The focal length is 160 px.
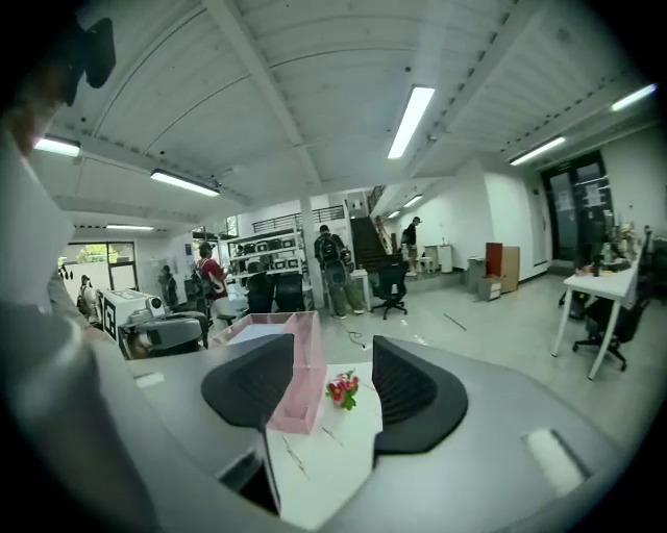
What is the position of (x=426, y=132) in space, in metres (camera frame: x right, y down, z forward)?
(1.412, -1.961, 1.821)

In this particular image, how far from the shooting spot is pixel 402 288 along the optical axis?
2443 mm

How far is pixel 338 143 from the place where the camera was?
2.07 metres

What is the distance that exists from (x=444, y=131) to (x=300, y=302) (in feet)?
10.56

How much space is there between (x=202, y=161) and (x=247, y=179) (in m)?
0.97

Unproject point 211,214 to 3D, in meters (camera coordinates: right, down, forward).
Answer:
(-3.436, -1.243, 3.609)

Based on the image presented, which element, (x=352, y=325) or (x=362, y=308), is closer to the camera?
(x=352, y=325)

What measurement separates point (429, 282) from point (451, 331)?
6.314ft

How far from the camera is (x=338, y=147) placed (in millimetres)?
2171

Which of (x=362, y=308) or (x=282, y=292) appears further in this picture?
(x=362, y=308)

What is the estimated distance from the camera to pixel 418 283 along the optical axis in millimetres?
3463

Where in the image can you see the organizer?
(294,387)

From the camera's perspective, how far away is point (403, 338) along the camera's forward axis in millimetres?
1839

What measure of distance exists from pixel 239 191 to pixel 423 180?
4239mm

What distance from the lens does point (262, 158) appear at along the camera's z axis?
6.640 feet

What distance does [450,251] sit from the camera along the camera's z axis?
349.9 cm

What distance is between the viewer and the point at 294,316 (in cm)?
57.0

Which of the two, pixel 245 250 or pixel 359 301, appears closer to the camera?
pixel 359 301

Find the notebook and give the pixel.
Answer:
(253, 333)
